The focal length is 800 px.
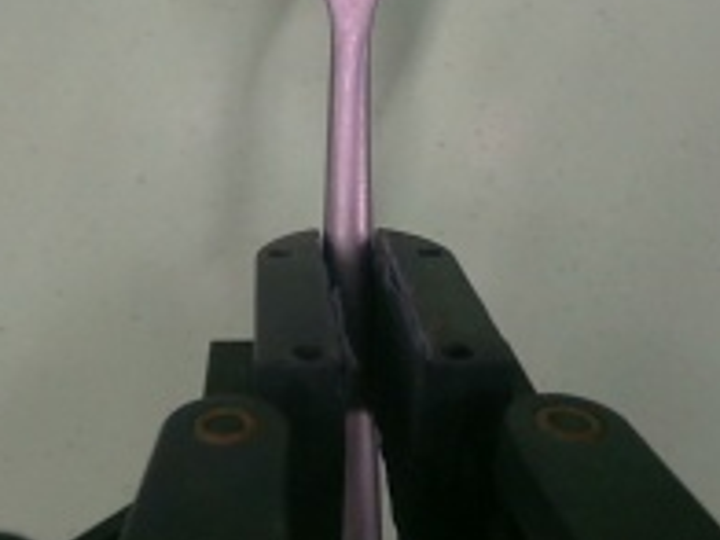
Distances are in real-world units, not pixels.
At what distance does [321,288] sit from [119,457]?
0.200ft

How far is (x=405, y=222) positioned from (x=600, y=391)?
0.04m

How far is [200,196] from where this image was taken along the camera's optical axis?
128mm

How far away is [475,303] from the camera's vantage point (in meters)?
0.08

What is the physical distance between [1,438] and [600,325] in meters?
0.10

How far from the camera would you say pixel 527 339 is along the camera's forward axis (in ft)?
0.45

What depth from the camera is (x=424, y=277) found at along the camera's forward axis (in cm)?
8.8

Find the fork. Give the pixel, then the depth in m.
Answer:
[350, 170], 0.098 m

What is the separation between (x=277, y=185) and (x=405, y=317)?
5.4 cm

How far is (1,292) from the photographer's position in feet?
0.41

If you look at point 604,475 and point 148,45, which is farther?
point 148,45

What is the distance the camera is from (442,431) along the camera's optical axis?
0.246 feet

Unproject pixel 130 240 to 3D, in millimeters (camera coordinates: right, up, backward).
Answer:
(-37, 5, -127)

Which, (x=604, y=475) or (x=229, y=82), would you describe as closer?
(x=604, y=475)

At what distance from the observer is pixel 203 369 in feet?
0.42

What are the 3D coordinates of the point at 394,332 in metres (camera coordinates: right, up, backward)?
(0.003, -0.007, -0.086)

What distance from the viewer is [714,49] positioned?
0.453ft

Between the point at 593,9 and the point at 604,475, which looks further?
the point at 593,9
